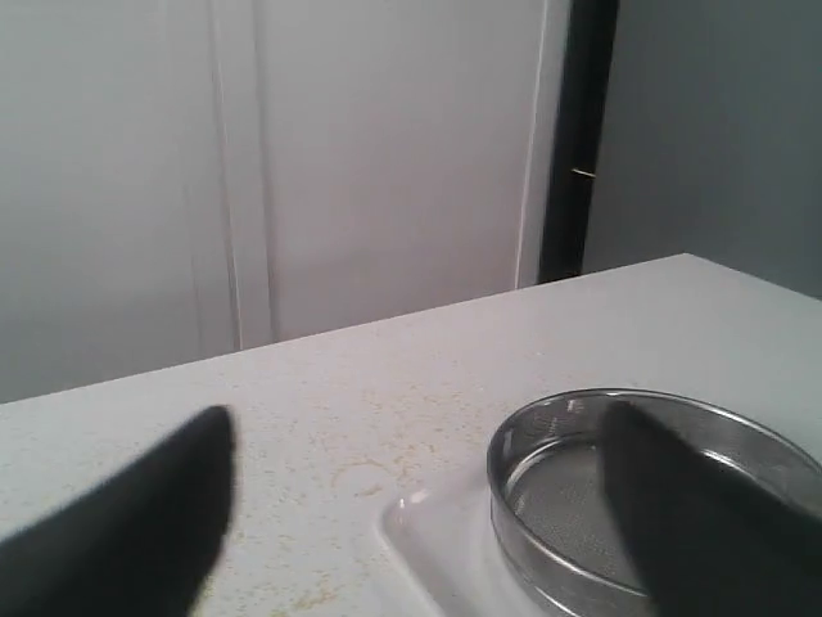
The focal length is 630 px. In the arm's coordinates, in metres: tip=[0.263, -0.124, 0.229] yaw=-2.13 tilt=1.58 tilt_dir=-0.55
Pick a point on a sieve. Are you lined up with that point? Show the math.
Sieve: pixel (555, 530)
Spot straight below the gripper: below the picture
Gap right in the picture ≈ 0.100 m
Gap up in the picture ≈ 0.227 m
Picture right, in the arm's axes = (cos(yaw), sin(yaw)) = (cos(-2.13), sin(-2.13)) = (-0.531, -0.848)
Picture up, in the arm's axes = (-sin(yaw), cos(yaw)) = (0.848, -0.531)
Move = gap right × picture right + gap up × picture up = 0.100 × (-0.531, -0.848) + 0.227 × (0.848, -0.531) = (0.139, -0.205) m
Target = tip + move = (0.263, -0.124) + (0.139, -0.205) = (0.402, -0.329) m
Length of the move = √(0.139² + (-0.205)²) = 0.248 m
Lined up (within 0.02 m)? 0.248 ≥ 0.02, so no
